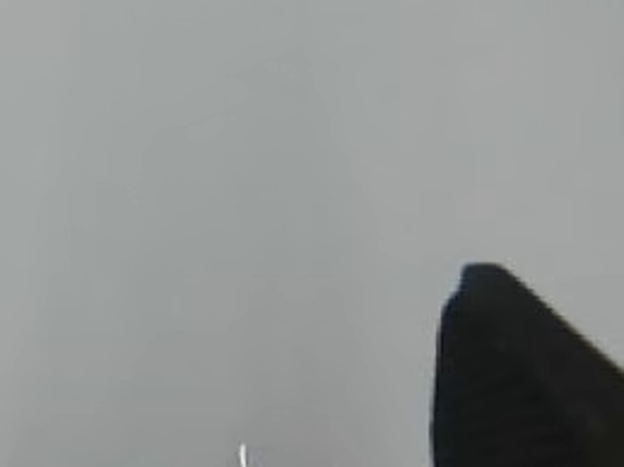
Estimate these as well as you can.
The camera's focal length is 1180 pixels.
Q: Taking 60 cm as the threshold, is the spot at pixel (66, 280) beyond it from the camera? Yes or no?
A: No.
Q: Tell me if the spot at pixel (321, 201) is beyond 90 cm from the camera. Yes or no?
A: No.
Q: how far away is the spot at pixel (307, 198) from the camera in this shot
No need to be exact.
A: 38 cm.
